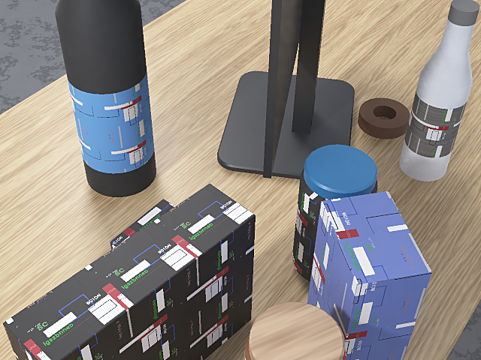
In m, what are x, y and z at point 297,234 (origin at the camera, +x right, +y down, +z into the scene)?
(0.060, 0.057, 0.712)

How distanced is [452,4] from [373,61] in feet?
1.101

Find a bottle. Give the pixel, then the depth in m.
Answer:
[440,98], 0.772 m

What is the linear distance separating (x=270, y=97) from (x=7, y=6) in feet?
7.658

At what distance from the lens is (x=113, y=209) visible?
81.5 centimetres

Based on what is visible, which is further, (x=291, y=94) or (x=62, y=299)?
(x=291, y=94)

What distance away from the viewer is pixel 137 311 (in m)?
0.529

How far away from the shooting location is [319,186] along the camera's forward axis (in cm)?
64.2

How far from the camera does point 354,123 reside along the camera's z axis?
3.095 feet

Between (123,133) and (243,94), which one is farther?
(243,94)

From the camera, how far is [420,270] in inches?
21.70

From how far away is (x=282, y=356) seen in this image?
523 millimetres

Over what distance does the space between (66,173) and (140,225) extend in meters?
0.162

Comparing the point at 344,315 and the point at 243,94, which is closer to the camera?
the point at 344,315

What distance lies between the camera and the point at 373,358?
2.054 feet

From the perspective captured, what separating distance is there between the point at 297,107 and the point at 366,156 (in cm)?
22.8

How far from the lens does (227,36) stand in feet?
3.629

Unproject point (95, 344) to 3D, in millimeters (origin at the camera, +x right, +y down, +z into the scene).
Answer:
(-109, 124, 508)
